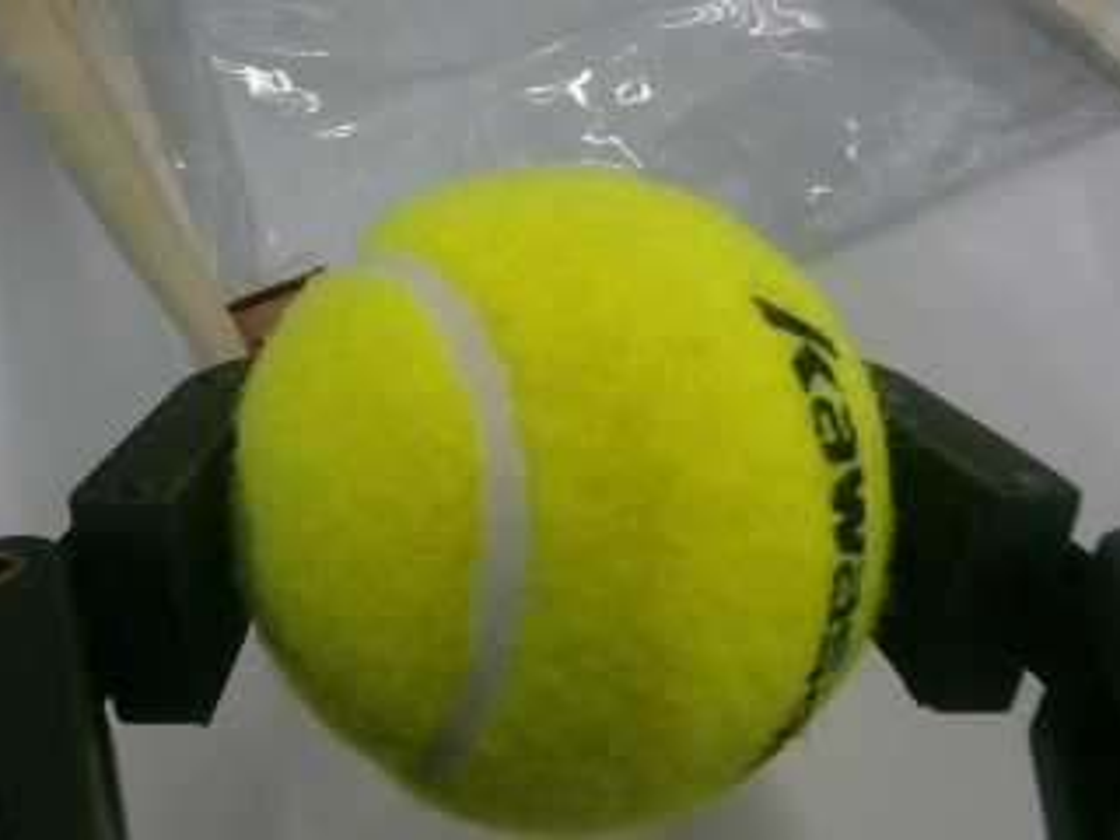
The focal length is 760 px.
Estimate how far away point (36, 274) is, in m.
0.205
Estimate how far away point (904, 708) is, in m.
0.137
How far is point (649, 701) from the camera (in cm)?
5.1
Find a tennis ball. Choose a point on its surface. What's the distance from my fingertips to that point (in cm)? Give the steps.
Where the fingertips would meet: at (541, 463), depth ≈ 11.2 cm
Tennis ball: at (561, 446), depth ≈ 4.9 cm
Forward = object depth - fingertip depth = 4.9 - 11.2 = -6.3 cm
Right of the fingertips ≈ -0.4 cm
Down from the fingertips ≈ -0.5 cm
Distance = sqrt(forward^2 + right^2 + down^2) = sqrt((-6.3)^2 + (-0.4)^2 + (-0.5)^2) = 6.3 cm
